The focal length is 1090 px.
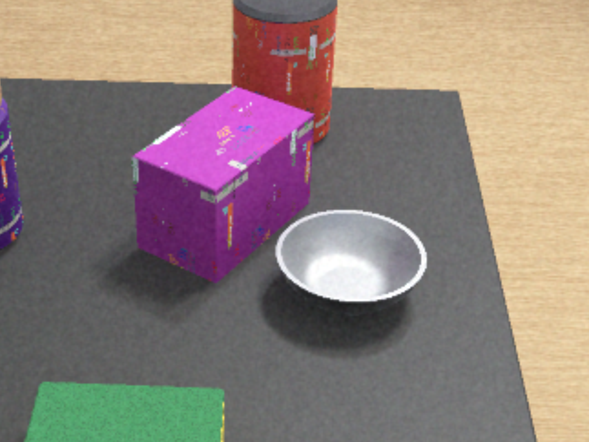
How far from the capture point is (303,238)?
0.69 metres

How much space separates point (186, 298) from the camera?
67.1 centimetres

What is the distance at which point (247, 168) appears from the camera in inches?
26.18

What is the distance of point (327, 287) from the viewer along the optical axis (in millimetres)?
679

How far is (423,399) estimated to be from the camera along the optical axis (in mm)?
610

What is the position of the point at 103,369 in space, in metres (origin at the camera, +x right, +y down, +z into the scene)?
(-0.109, 0.085, 0.617)

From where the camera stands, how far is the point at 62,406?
0.55 m

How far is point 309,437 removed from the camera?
1.911 ft

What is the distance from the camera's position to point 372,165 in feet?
2.63

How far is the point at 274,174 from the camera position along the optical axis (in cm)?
69.8
